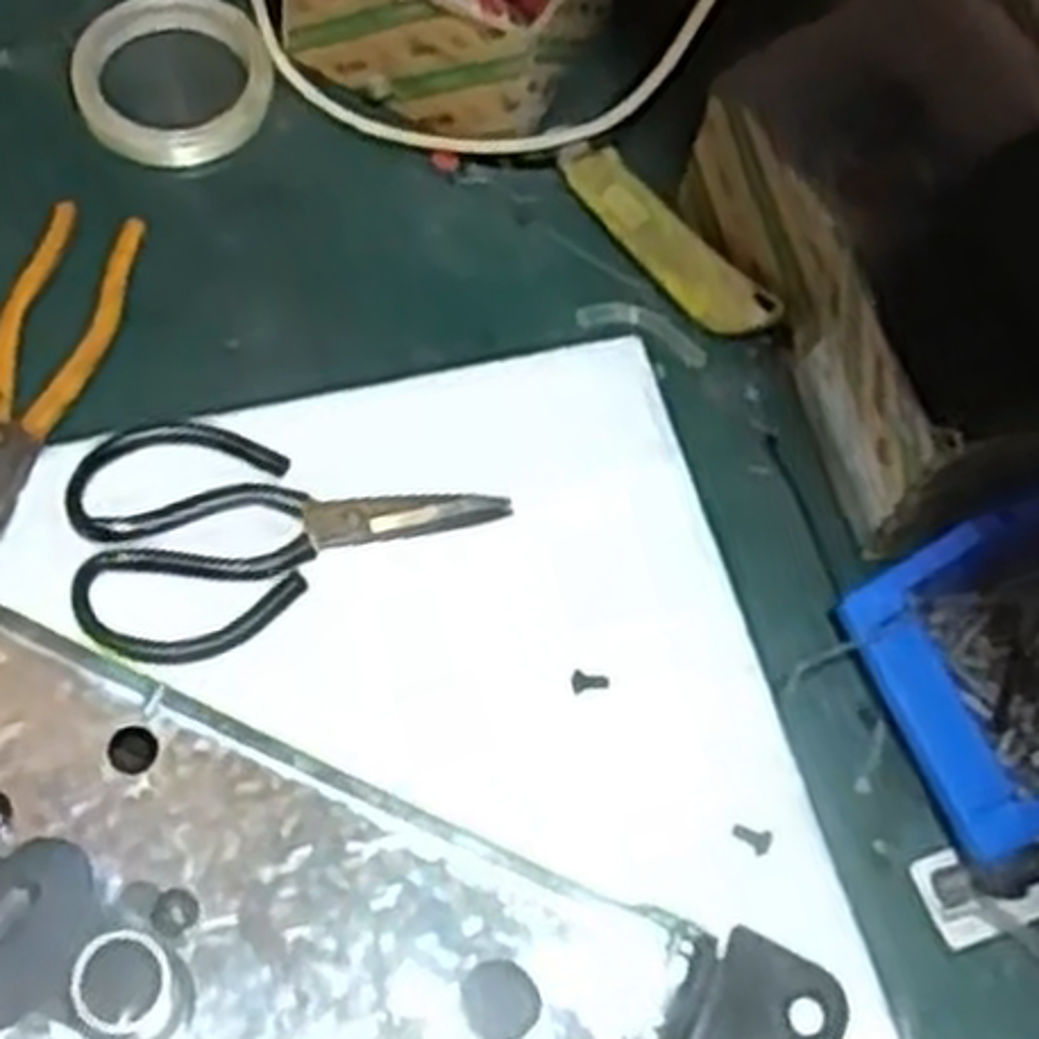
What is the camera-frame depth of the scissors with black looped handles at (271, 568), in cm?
74.4
